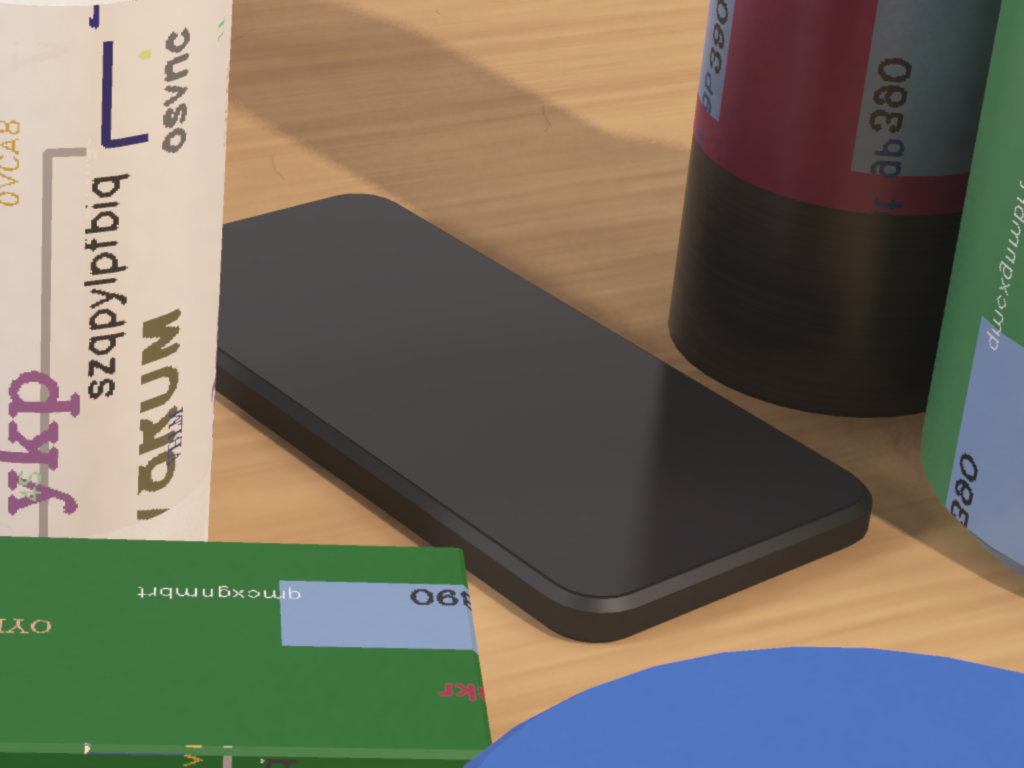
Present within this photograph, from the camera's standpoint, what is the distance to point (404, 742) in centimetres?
31.8

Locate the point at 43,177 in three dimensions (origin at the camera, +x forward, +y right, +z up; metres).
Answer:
(0.372, -0.064, 0.028)

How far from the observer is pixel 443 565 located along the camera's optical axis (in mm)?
353

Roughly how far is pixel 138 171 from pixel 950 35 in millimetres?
149

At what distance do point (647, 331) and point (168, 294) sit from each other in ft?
0.463

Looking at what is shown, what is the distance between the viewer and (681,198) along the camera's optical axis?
0.567m

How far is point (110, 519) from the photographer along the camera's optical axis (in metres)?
0.402

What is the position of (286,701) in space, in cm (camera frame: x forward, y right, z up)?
(32.3, -2.7, -3.8)

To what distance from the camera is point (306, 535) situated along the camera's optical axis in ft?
1.429

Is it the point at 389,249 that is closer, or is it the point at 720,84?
the point at 720,84

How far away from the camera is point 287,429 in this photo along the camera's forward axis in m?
0.458

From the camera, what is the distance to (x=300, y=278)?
499 millimetres

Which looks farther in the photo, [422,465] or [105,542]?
[422,465]

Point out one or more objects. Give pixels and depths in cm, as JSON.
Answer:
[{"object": "phone", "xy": [513, 422], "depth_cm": 45.8}]

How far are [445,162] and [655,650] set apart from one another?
0.183 m

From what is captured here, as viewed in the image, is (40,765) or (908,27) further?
(908,27)

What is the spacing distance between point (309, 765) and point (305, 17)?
1.148 ft

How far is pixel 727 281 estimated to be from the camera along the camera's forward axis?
1.596ft
